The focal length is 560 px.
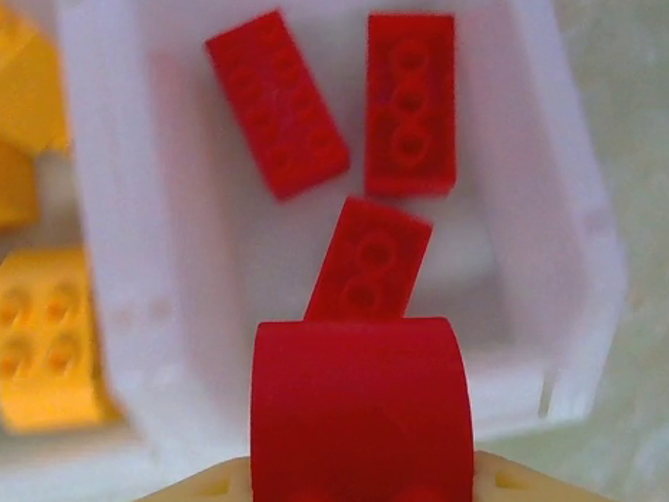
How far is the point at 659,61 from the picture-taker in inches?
8.82

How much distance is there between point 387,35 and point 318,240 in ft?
0.263

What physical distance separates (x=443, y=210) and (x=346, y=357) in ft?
0.485

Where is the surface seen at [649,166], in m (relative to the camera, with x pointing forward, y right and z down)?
(0.218, 0.125, -0.034)

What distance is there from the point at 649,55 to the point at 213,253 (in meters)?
0.191

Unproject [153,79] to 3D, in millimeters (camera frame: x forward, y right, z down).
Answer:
(158, -50, -48)

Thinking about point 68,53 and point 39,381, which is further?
point 39,381

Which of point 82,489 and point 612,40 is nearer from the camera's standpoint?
point 82,489

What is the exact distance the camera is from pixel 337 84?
0.227m

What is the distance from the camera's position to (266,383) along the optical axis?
0.251 feet

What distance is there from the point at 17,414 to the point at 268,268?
0.097 metres

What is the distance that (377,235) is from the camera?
0.193m

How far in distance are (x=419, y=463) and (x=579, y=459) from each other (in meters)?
0.160

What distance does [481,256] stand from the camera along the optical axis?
21.6 centimetres

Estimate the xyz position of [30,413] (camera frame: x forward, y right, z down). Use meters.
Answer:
(0.179, -0.097, 0.052)

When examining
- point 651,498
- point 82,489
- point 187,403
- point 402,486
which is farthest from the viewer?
point 651,498

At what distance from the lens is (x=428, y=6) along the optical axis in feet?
0.731

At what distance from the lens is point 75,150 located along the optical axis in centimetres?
14.8

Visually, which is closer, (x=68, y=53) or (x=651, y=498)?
(x=68, y=53)

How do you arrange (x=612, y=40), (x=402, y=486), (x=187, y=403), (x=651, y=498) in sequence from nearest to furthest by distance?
(x=402, y=486) < (x=187, y=403) < (x=651, y=498) < (x=612, y=40)

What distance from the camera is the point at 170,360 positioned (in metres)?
0.138

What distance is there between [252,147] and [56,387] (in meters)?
0.103

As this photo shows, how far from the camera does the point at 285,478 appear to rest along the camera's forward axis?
0.238 ft
